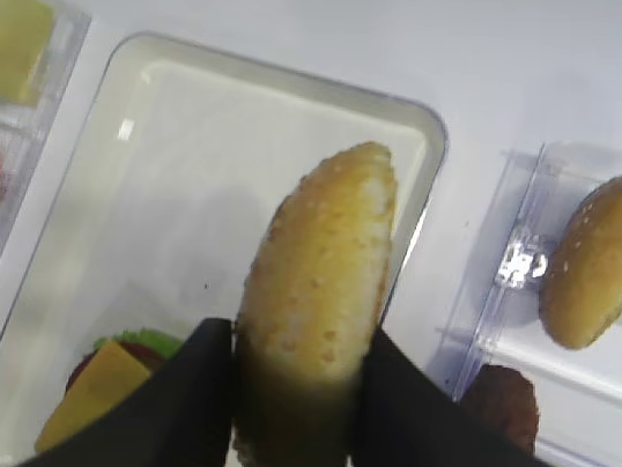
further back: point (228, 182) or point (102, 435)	point (228, 182)
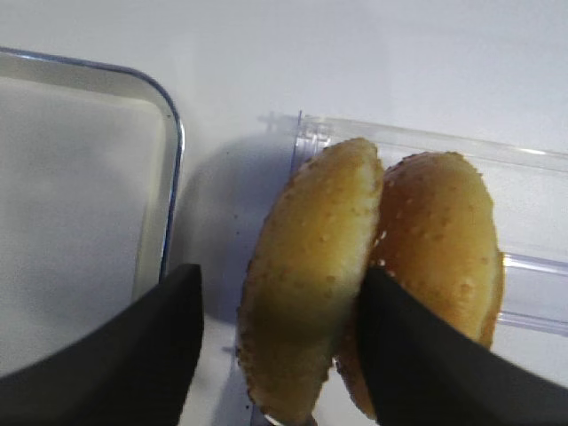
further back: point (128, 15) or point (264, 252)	point (128, 15)
